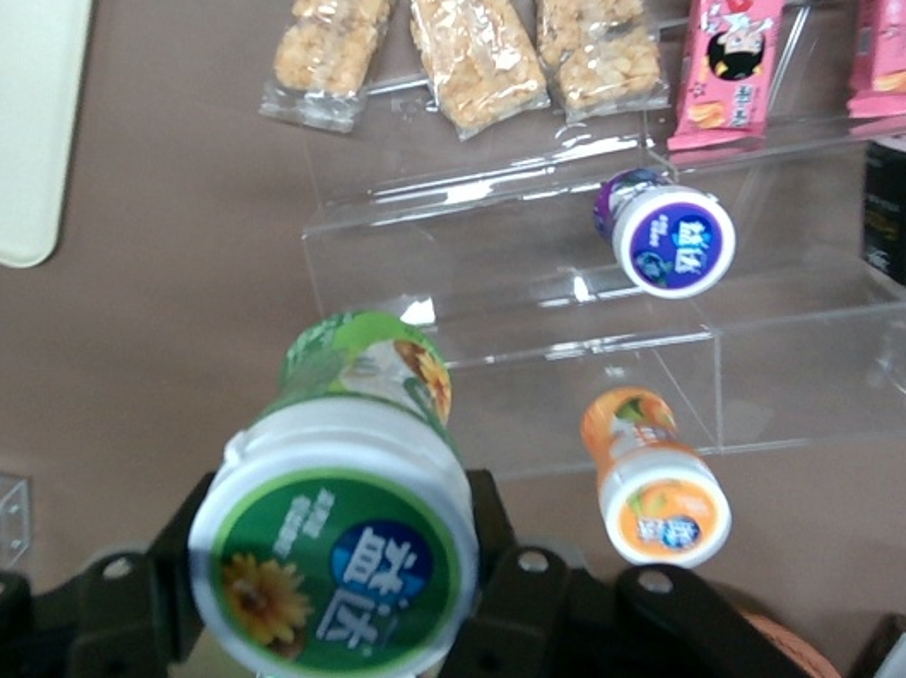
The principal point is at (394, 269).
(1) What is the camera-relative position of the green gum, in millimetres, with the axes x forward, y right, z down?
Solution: 118, -10, 49
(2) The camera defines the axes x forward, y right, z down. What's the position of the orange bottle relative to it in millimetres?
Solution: 293, 118, 95
